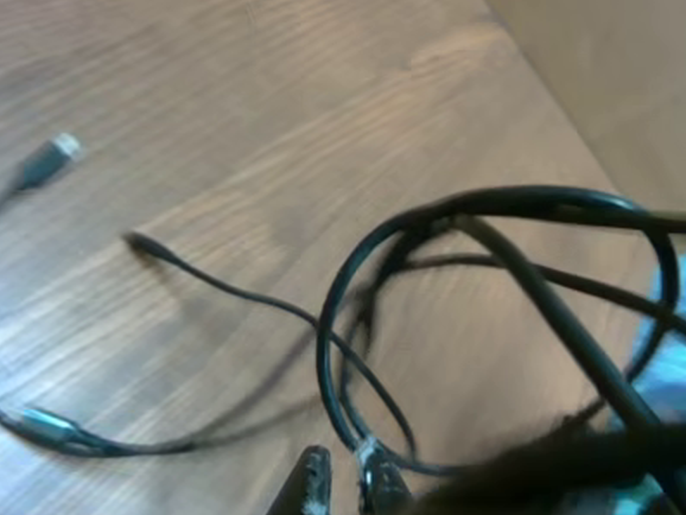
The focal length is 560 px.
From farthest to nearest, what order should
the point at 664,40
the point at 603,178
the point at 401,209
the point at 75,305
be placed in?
the point at 603,178, the point at 664,40, the point at 401,209, the point at 75,305

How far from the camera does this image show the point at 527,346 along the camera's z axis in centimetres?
53.8

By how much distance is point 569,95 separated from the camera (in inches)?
30.11

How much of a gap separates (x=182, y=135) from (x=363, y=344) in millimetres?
199

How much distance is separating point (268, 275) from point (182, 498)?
6.06 inches

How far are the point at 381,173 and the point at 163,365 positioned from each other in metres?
0.264

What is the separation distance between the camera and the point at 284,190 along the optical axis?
17.04 inches

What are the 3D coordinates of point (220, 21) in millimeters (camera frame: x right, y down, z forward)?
(-98, -189, 461)

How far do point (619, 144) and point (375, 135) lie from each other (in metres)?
0.424

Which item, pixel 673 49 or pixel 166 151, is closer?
pixel 166 151

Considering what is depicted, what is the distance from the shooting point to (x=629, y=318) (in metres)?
0.681

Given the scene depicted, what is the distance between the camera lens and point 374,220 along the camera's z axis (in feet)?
1.573

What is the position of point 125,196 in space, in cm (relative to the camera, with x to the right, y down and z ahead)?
(-13.6, -3.8, 35.6)

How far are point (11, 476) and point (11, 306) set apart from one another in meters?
0.085

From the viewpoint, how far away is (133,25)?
0.409m

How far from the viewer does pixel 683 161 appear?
727mm

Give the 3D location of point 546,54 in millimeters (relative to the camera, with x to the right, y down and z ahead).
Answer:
(274, -272, 753)

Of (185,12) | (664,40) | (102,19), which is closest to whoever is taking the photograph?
(102,19)

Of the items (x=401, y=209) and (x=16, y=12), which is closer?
(x=16, y=12)

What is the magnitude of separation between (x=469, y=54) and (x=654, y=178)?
31.6 cm

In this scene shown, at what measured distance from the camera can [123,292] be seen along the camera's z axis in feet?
1.090

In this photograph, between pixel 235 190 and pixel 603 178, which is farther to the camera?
pixel 603 178

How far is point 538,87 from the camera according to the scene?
76.1cm
